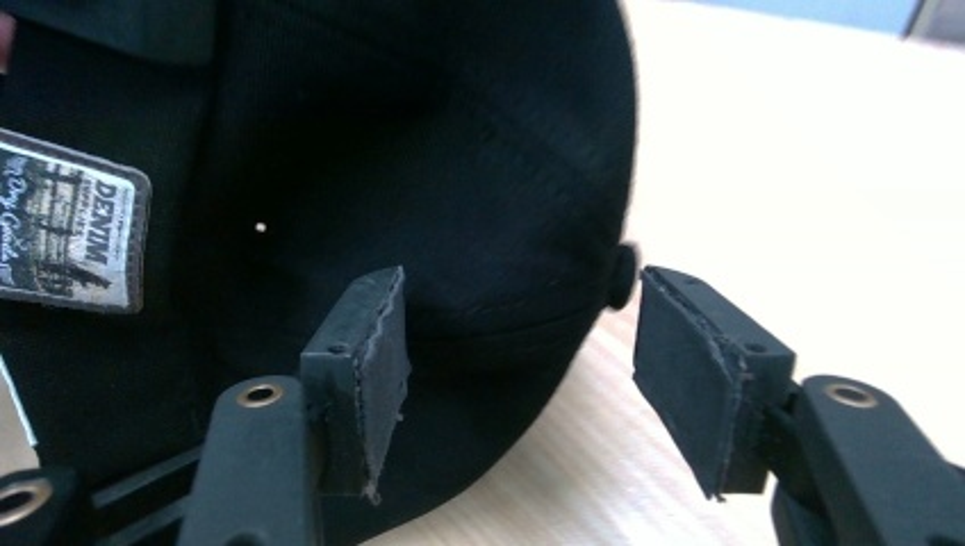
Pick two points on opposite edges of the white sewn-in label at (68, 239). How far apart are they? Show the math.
Actual size ≈ 3.2 cm
Endpoints: (63, 305), (75, 153)
Size in pixels = √((75 − 63)² + (305 − 153)²) = 152 px
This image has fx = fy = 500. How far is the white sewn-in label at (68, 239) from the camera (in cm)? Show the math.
Depth = focal length × actual size ÷ size in pixels = 500 × 3.2 ÷ 152 = 10.5 cm
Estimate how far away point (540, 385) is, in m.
0.139
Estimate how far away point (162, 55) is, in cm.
9.0
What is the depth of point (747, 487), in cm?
7.5
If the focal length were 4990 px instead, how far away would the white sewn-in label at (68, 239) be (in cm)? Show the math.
Depth = focal length × actual size ÷ size in pixels = 4990 × 3.2 ÷ 152 = 105.1 cm
